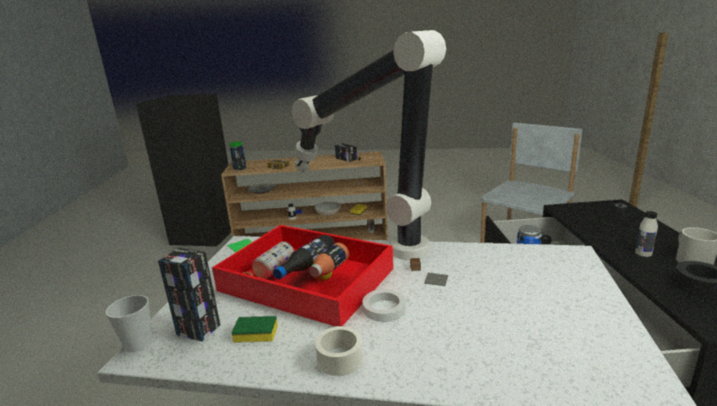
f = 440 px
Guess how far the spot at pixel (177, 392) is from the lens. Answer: It's roughly 1.99 m from the lens.
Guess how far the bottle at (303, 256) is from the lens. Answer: It's roughly 1.20 m from the lens.
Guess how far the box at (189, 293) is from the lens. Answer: It's roughly 0.98 m from the lens.
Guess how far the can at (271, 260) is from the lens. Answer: It's roughly 1.25 m from the lens.
